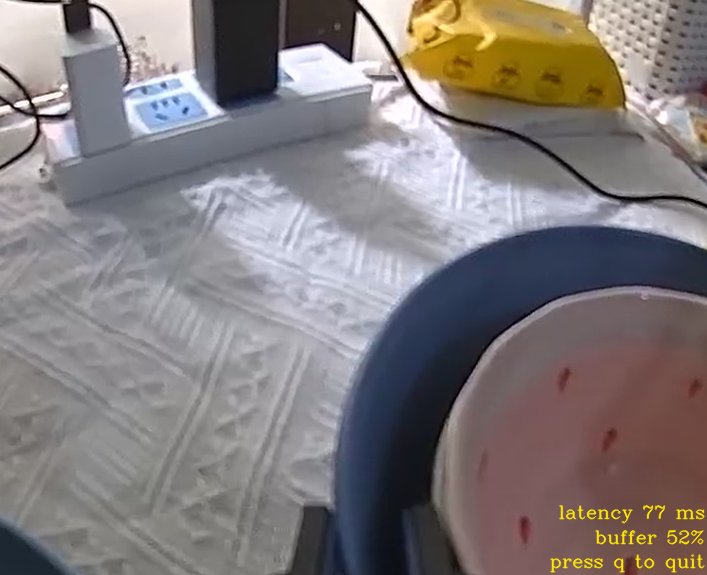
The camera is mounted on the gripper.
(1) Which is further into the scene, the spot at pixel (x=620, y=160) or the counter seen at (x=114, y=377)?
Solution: Measured from the camera, the farther of the spot at pixel (x=620, y=160) and the counter seen at (x=114, y=377) is the spot at pixel (x=620, y=160).
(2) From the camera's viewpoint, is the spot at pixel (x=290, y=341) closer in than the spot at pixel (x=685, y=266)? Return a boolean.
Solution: False
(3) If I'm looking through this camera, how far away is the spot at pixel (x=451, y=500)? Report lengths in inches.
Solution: The spot at pixel (x=451, y=500) has a depth from the camera of 4.7 inches.
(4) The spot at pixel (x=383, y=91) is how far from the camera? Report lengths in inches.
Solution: The photo places the spot at pixel (x=383, y=91) at a depth of 16.7 inches.
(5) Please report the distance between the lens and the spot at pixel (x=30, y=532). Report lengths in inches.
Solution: The camera is separated from the spot at pixel (x=30, y=532) by 7.5 inches.
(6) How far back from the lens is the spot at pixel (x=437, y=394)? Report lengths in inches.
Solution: Looking through the camera, the spot at pixel (x=437, y=394) is about 6.1 inches away.
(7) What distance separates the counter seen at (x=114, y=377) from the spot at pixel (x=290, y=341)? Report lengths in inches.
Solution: The vector from the counter seen at (x=114, y=377) to the spot at pixel (x=290, y=341) has a length of 2.8 inches.
